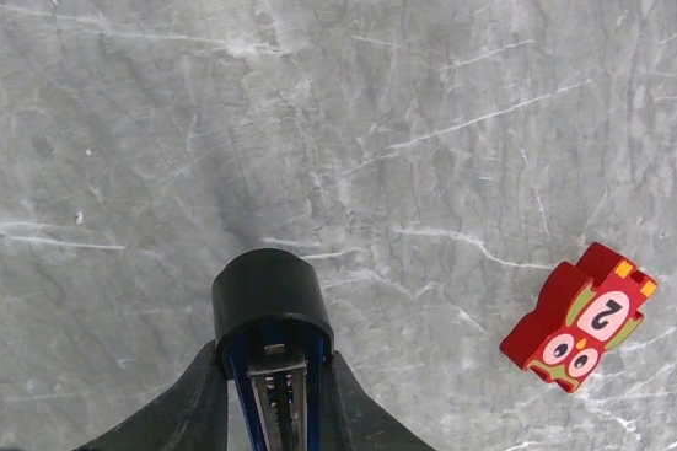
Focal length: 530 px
Across, is the red owl toy at column 586, row 316 bigger than 40 mm? Yes or no?
Yes
